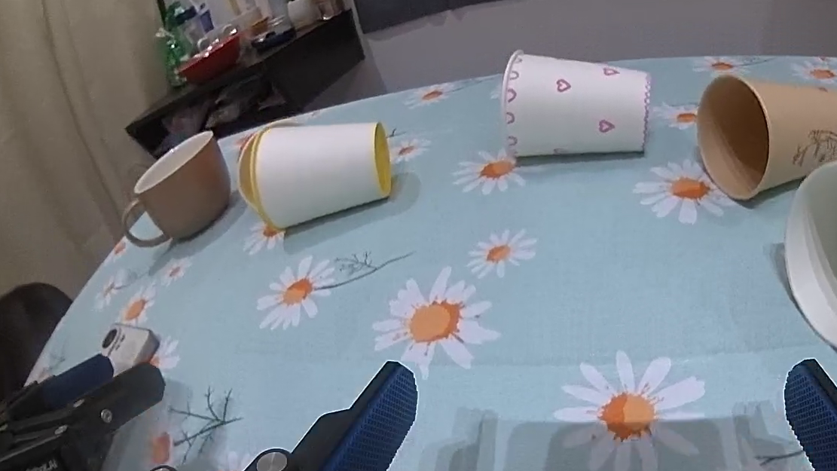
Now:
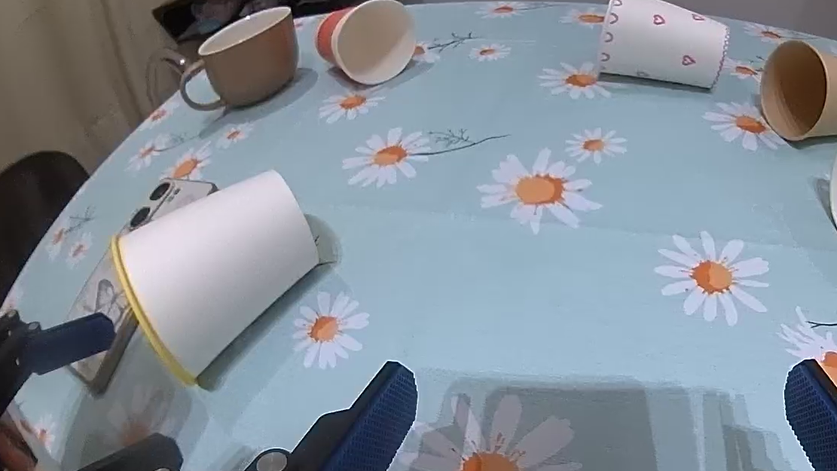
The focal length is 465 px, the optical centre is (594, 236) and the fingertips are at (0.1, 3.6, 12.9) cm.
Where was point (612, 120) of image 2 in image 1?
[524, 217]
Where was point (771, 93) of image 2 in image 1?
[713, 143]
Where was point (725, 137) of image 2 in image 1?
[658, 212]
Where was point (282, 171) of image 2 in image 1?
[207, 314]
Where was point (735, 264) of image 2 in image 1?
[659, 392]
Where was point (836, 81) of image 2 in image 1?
[781, 117]
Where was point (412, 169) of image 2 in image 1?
[314, 306]
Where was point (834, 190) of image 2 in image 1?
[791, 260]
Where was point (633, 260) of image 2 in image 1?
[530, 404]
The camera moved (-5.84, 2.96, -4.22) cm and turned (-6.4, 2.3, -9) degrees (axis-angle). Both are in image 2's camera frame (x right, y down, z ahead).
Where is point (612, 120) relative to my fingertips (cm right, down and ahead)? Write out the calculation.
Match in image 1: (524, 217)
Lens distortion: small
Without the rotation = (524, 217) rotated by (6.4, -2.3, 9) degrees = (512, 152)
Parallax in x = 512 - 612 = -100 px
Pixels from centre = 512 - 594 = -82 px
Depth = (focal length * move right - pixels from centre * move ahead) / parallax = (465 * (-5.84) - (-82) * (-4.22)) / (-100) = (-2715.6 - 346.04) / (-100) = -3061.64 / (-100) = 30.6 cm
Right of the camera ≈ 1.3 cm
Down from the camera ≈ -7.8 cm
Offset = (right, down, depth) - fingertips = (1.3, -7.8, 30.6) - (0.1, 3.6, 12.9) = (1.2, -11.4, 17.7) cm
Between the fingers? no
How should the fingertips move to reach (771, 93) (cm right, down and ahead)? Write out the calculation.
Match in image 1: (713, 143)
Lens distortion: too large to triangulate
Depth ≈ 31.7 cm
Right of the camera ≈ 13.2 cm
Down from the camera ≈ -10.7 cm
Offset = (right, down, depth) - fingertips = (13.2, -10.7, 31.7) - (0.1, 3.6, 12.9) = (13.1, -14.3, 18.8) cm
Between the fingers? no
